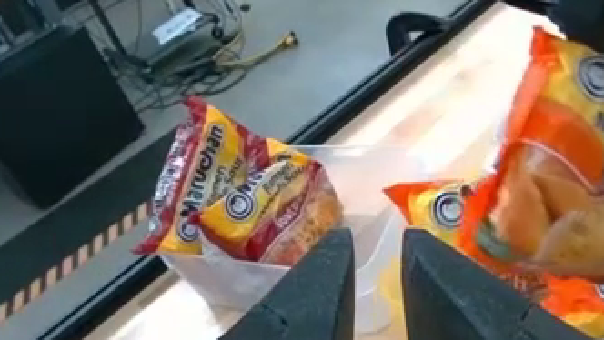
Farther one, the spot at (315, 40) or the spot at (479, 151)?

The spot at (315, 40).

Does the spot at (412, 86) lie farther from the camera than the spot at (39, 322)? Answer yes or no.

No.

Which one is farther, camera-wise: the spot at (348, 99) or the spot at (304, 17)?

The spot at (304, 17).

Could you tell me how far apart the spot at (348, 99) and the spot at (239, 51) really are? [feet] Round it.

Around 9 ft.

the depth at the spot at (239, 51)? [feet] Round it.

Around 10 ft.

